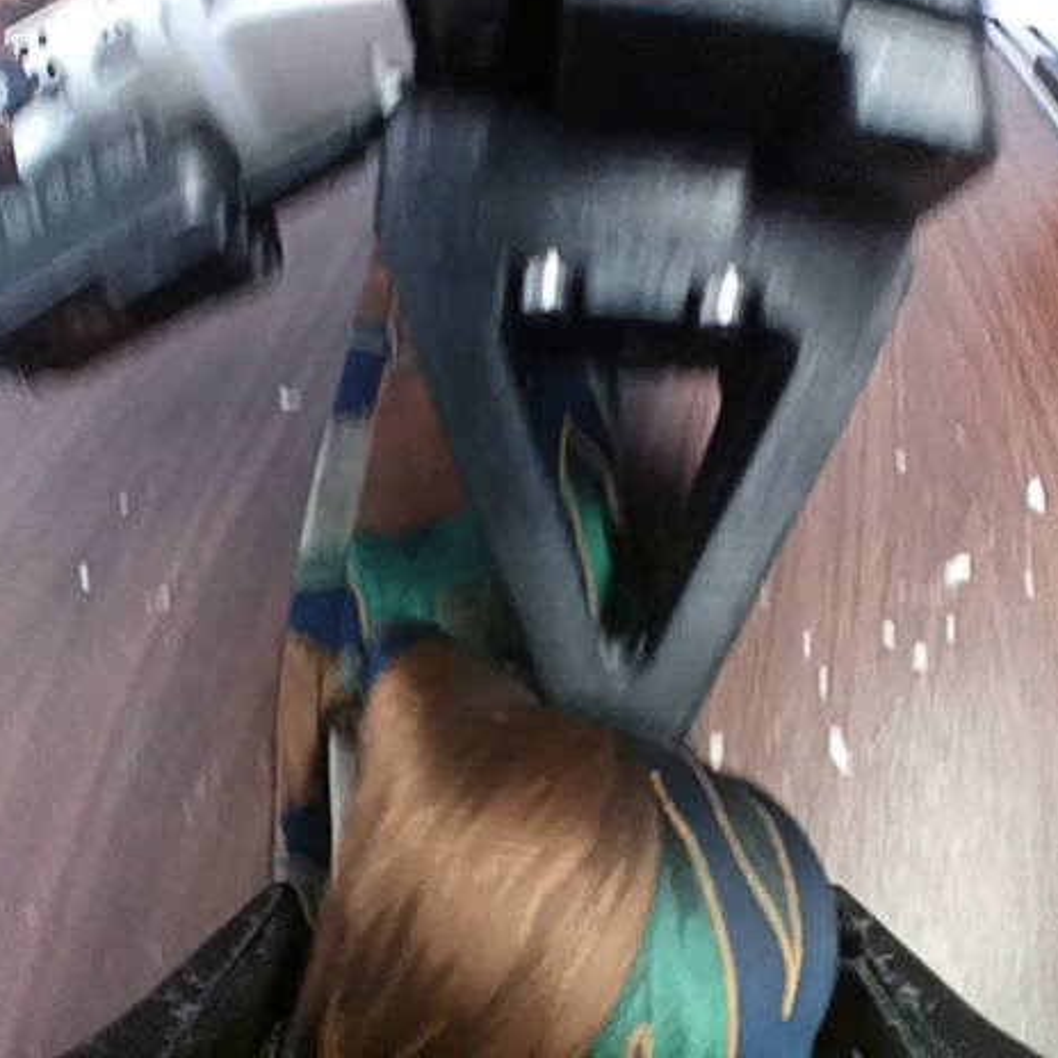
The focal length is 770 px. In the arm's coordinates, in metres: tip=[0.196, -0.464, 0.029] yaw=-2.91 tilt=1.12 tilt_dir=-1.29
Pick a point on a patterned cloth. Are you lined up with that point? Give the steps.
Patterned cloth: at (737, 956)
Spot straight below the gripper: (553, 931)
Offset right in the picture ≈ 0.020 m
Offset up in the picture ≈ -0.009 m
Picture right, in the arm's axes = (cos(yaw), sin(yaw)) = (cos(-2.91), sin(-2.91)) = (-0.973, -0.230)
Picture up, in the arm's axes = (-sin(yaw), cos(yaw)) = (0.230, -0.973)
Move = offset right × picture right + offset up × picture up = 0.020 × (-0.973, -0.230) + (-0.009) × (0.230, -0.973) = (-0.022, 0.004) m
Goal = tip + move = (0.196, -0.464) + (-0.022, 0.004) = (0.174, -0.460) m
Length of the move = √((-0.022)² + 0.004²) = 0.022 m
Lined up (within 0.02 m)? 0.022 ≥ 0.02, so no
